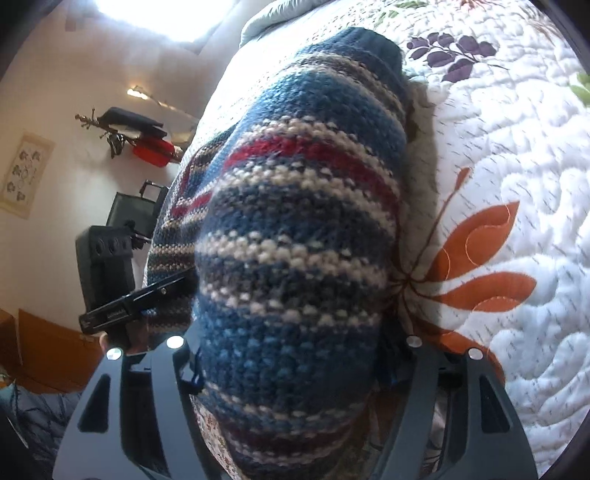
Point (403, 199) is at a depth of 4.1 in.
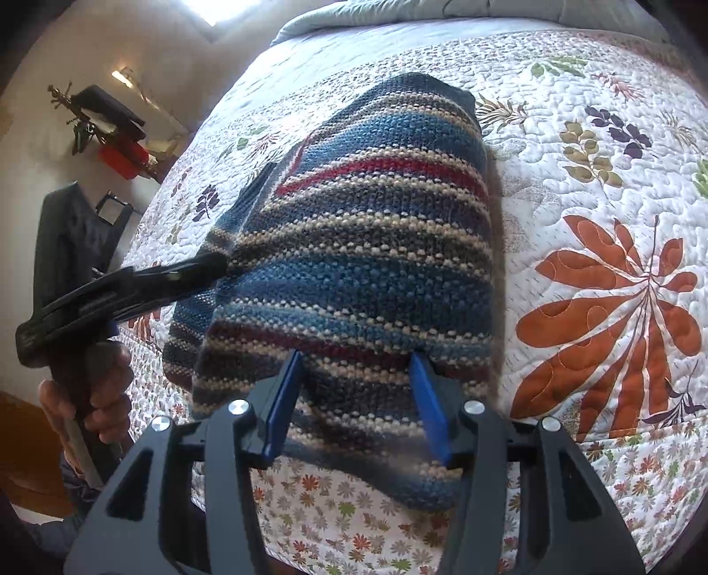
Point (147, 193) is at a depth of 65.1 in.
